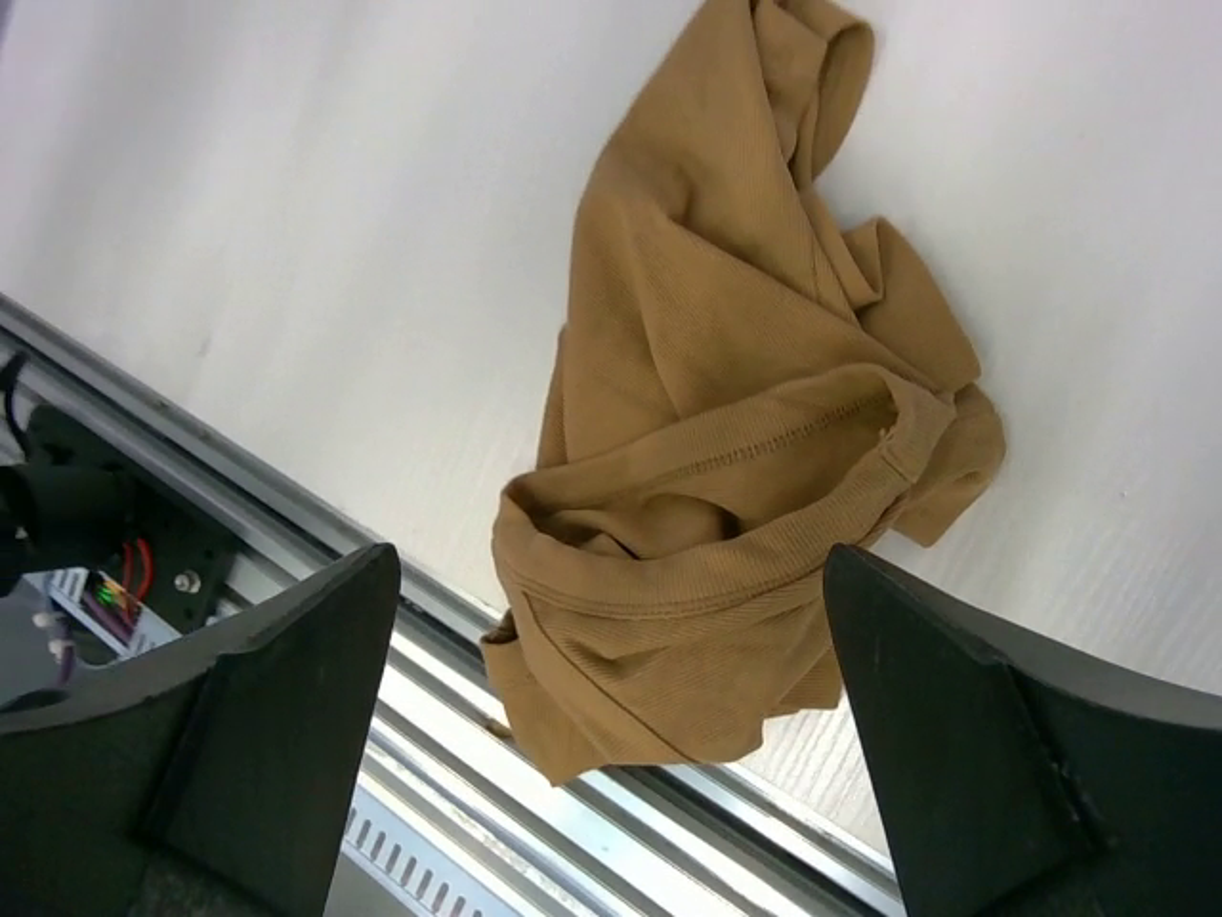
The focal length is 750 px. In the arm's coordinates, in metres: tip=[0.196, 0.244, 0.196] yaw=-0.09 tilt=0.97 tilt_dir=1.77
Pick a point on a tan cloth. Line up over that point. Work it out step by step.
Tan cloth: pixel (766, 402)
Spot straight below the gripper: (748, 536)
Offset right in the image ~ 0.002 m
Offset up in the image ~ 0.049 m
Image right, in the arm's axes = (cos(yaw), sin(yaw)) = (cos(-0.09), sin(-0.09)) = (0.996, -0.090)
Image up, in the arm's axes = (-sin(yaw), cos(yaw)) = (0.090, 0.996)
Move = offset right * image right + offset up * image up = 0.002 * (0.996, -0.090) + 0.049 * (0.090, 0.996) = (0.006, 0.049) m
New position = tip + move = (0.196, 0.244) + (0.006, 0.049) = (0.202, 0.293) m
Length of the move = sqrt(0.006**2 + 0.049**2) = 0.049 m
Lined up already (within 0.02 m)? 0.049 >= 0.02, so no
